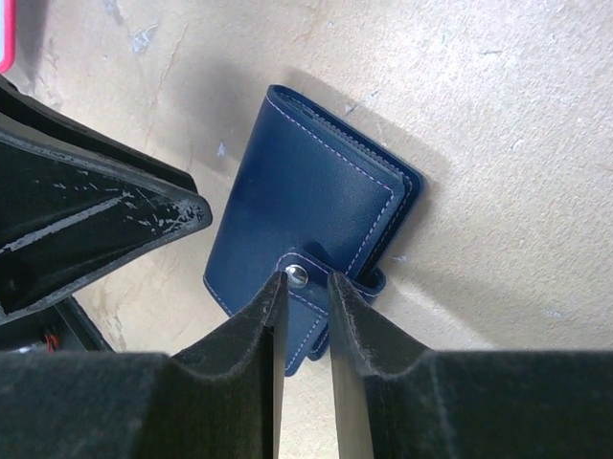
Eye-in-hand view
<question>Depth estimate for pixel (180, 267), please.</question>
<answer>Around 26.0 cm.</answer>
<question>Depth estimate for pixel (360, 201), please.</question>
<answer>Around 14.6 cm.</answer>
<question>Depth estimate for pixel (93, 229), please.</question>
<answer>Around 15.1 cm.</answer>
